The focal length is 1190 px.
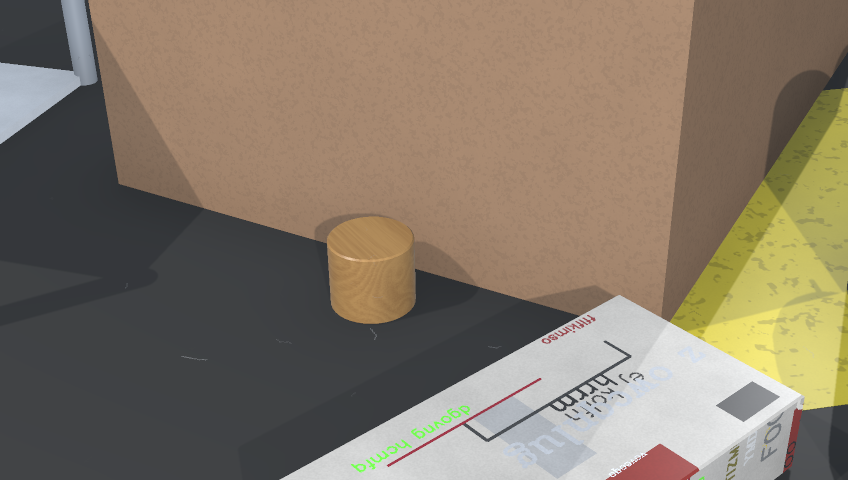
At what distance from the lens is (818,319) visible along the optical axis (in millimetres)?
516

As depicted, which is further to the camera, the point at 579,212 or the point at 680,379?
the point at 579,212

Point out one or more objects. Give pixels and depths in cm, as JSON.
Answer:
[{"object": "cylinder", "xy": [371, 269], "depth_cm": 50.3}]

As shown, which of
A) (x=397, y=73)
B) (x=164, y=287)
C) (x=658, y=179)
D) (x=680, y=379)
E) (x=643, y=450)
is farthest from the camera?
(x=164, y=287)

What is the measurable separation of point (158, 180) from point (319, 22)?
0.149 meters

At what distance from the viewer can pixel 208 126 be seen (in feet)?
1.905

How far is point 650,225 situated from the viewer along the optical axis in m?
0.482

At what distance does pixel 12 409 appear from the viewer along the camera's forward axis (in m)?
0.472

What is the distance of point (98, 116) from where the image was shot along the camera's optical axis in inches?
27.86

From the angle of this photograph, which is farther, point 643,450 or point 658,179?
point 658,179

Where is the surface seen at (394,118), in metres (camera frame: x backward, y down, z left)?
(-0.522, -0.053, 0.013)

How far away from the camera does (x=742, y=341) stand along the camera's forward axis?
50.3cm

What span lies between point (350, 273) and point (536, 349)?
3.94 inches

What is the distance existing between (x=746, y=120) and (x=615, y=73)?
12.3 cm

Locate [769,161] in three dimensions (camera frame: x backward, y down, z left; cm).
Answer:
(-62.8, -4.1, -18.2)

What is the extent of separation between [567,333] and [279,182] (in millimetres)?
185

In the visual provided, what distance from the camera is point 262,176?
22.76 inches

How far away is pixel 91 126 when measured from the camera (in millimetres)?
696
